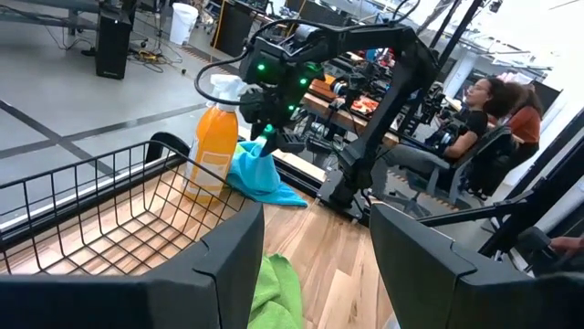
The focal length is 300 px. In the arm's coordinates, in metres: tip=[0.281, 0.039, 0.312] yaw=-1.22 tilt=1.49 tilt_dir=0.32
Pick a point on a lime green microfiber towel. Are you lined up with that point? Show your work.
Lime green microfiber towel: pixel (276, 305)
Where the gripper would land if it went straight down: below the picture
Offset right in the picture: about 0.071 m
Offset up in the picture: about 0.201 m
Picture right, in the arm's axes = (cos(yaw), sin(yaw)) = (cos(-1.22), sin(-1.22)) = (0.344, -0.939)
Picture up, in the arm's axes = (-sin(yaw), cos(yaw)) = (0.939, 0.344)
Move = offset right * picture right + offset up * picture up = 0.071 * (0.344, -0.939) + 0.201 * (0.939, 0.344) = (0.213, 0.002) m
Goal = tip + move = (0.281, 0.039) + (0.213, 0.002) = (0.494, 0.041) m
Length of the move = sqrt(0.213^2 + 0.002^2) = 0.213 m
Lined up (within 0.02 m)? 0.213 >= 0.02, so no
